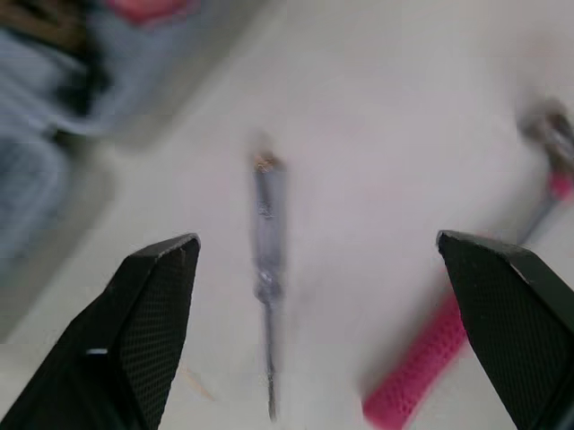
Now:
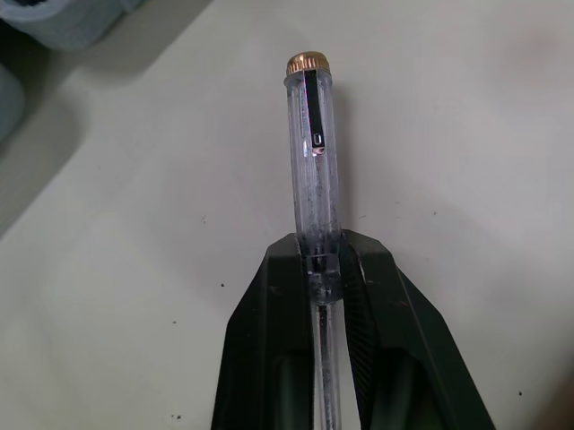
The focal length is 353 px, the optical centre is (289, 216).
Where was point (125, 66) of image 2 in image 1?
[143, 143]
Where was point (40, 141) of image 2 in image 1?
[91, 195]
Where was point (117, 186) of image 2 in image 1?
[144, 224]
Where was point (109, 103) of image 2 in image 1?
[135, 168]
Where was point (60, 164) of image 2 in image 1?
[105, 209]
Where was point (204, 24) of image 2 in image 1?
[196, 113]
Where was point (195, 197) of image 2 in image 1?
[195, 231]
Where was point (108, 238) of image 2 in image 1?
hidden
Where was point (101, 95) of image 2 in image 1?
[129, 163]
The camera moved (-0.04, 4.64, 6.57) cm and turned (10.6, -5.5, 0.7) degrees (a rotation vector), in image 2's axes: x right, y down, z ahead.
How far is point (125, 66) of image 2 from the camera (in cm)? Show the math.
Same point in image 1: (143, 143)
Lens distortion: small
Corrected for the turn = (143, 143) rotated by (-10.6, 5.5, -0.7) degrees = (183, 212)
Parallax in y = 212 − 66 = 146 px
Pixels from centre = 212 − 216 = -4 px
Depth = (focal length × move down − pixels from centre × move ahead) / parallax = (353 × 4.64 − (-4) × 6.57) / 146 = (1637.92 − (-26.28)) / 146 = 1664.2 / 146 = 11.4 cm
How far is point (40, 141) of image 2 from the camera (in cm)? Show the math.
Same point in image 1: (91, 195)
Lens distortion: small
Corrected for the turn = (91, 195) rotated by (-10.6, 5.5, -0.7) degrees = (132, 262)
Parallax in y = 262 − 141 = 121 px
Pixels from centre = 262 − 216 = 46 px
Depth = (focal length × move down − pixels from centre × move ahead) / parallax = (353 × 4.64 − 46 × 6.57) / 121 = (1637.92 − 302.22) / 121 = 1335.7 / 121 = 11.0 cm
